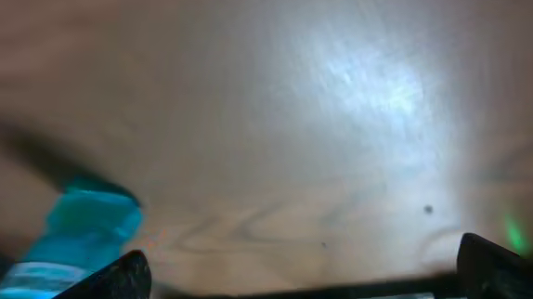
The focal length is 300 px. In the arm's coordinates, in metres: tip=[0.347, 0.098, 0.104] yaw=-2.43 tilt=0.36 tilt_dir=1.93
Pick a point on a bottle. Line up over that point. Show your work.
Bottle: pixel (79, 233)
Going straight down, the gripper lands at: (321, 82)
Offset right in the picture ≈ -0.192 m
Offset up in the picture ≈ -0.131 m
Picture right, in the arm's axes = (cos(yaw), sin(yaw)) = (cos(-2.43), sin(-2.43)) = (-0.757, -0.653)
Picture up, in the arm's axes = (-sin(yaw), cos(yaw)) = (0.653, -0.757)
Move = offset right × picture right + offset up × picture up = -0.192 × (-0.757, -0.653) + (-0.131) × (0.653, -0.757) = (0.060, 0.225) m
Goal = tip + move = (0.347, 0.098) + (0.060, 0.225) = (0.407, 0.323) m
Length of the move = √(0.060² + 0.225²) = 0.233 m
Already lined up (within 0.02 m)? 0.233 ≥ 0.02, so no
